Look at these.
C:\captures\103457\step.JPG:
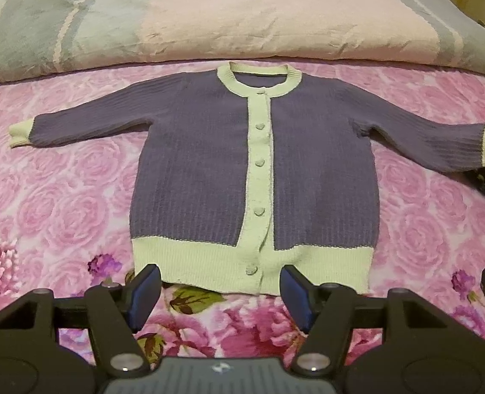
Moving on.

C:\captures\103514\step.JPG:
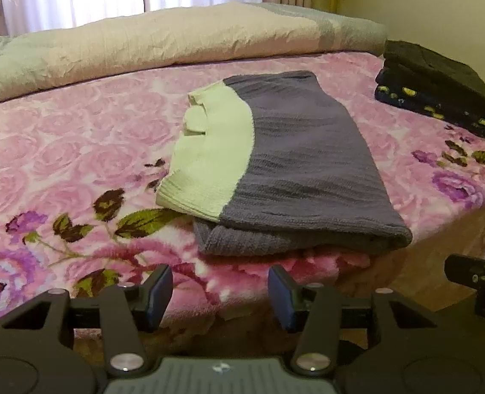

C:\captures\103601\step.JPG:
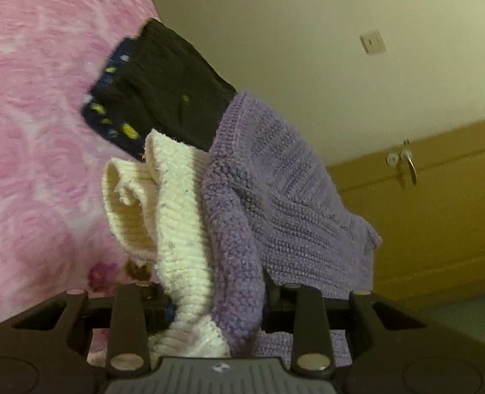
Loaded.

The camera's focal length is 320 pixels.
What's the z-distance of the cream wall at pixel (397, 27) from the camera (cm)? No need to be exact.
111cm
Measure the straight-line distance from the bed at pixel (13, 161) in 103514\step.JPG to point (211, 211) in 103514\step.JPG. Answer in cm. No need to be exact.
39cm
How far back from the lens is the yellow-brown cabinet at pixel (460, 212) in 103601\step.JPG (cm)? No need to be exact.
108cm
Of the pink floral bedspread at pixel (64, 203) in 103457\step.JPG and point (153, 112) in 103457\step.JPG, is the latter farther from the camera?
yes
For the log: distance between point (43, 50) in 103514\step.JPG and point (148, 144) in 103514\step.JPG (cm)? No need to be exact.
60cm
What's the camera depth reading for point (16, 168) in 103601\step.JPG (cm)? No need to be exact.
34cm
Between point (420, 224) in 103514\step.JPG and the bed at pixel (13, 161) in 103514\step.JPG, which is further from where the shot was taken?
the bed at pixel (13, 161) in 103514\step.JPG
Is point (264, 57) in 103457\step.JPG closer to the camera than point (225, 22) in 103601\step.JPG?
yes
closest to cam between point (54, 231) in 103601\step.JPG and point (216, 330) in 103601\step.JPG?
point (216, 330) in 103601\step.JPG
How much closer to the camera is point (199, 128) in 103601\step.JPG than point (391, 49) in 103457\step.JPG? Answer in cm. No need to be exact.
21cm
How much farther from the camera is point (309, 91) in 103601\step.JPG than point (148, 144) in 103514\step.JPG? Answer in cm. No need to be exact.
86cm
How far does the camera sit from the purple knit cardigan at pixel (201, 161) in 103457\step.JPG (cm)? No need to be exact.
58cm
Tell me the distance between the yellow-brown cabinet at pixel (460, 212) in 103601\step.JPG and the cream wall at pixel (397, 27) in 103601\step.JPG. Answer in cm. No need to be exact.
80cm
